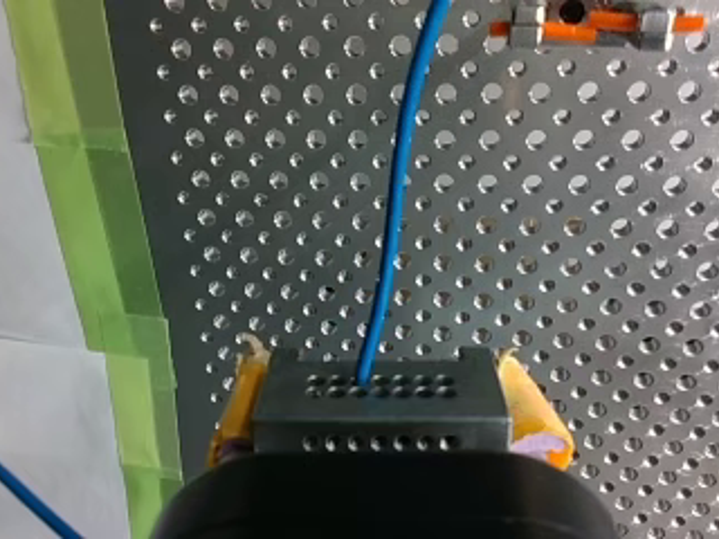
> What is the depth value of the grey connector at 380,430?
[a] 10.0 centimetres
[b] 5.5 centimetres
a
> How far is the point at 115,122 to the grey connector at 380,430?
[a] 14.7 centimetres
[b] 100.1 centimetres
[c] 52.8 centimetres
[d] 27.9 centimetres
d
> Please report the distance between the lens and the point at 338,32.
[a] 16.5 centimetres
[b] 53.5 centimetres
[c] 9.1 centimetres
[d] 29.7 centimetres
d
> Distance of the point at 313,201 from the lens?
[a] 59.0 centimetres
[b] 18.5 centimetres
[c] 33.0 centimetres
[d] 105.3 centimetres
c
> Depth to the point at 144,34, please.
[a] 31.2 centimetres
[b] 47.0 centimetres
a
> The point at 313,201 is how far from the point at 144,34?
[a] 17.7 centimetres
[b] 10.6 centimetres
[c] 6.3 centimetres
b
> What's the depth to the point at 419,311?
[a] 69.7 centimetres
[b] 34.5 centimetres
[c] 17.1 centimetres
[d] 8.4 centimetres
b
